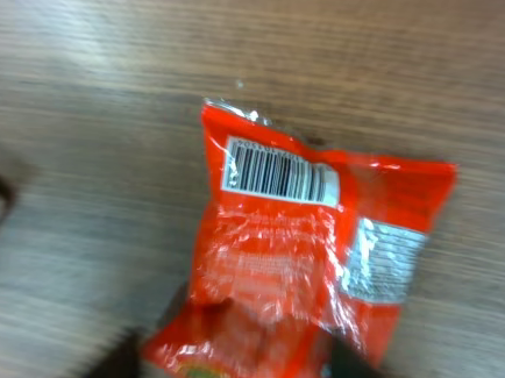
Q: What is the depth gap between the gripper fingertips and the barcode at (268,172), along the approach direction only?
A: ~2.1 in.
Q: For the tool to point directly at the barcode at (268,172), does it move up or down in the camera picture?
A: Up.
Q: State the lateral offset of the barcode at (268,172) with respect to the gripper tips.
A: Right by 0.5 in.
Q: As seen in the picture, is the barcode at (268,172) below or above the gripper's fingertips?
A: Above.
